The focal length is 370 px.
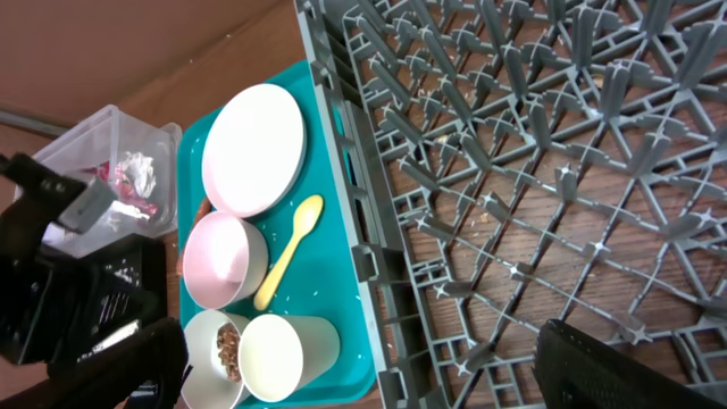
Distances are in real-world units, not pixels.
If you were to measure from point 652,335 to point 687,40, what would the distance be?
0.747ft

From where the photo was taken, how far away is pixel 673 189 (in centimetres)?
27.8

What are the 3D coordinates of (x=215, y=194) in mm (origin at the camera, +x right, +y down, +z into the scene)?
(-204, -11, 518)

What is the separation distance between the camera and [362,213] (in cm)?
35.8

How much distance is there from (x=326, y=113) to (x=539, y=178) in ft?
0.659

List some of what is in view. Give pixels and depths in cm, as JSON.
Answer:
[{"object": "white plate", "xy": [256, 149], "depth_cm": 51.0}, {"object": "grey dish rack", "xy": [545, 170], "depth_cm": 32.6}]

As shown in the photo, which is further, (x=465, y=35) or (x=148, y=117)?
(x=148, y=117)

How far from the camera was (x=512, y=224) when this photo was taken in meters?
0.332

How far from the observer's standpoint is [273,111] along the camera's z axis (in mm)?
501

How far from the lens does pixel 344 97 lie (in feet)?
1.291

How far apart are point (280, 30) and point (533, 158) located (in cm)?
41.3

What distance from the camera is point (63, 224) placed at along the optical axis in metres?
0.265

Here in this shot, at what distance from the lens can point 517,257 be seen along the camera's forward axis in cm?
32.6

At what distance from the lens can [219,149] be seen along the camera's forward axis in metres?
0.539

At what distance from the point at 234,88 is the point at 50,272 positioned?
0.398 m

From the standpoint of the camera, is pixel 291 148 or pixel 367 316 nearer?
pixel 367 316

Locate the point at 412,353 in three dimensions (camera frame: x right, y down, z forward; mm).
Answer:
(45, 129, 313)

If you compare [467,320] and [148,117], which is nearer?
[467,320]
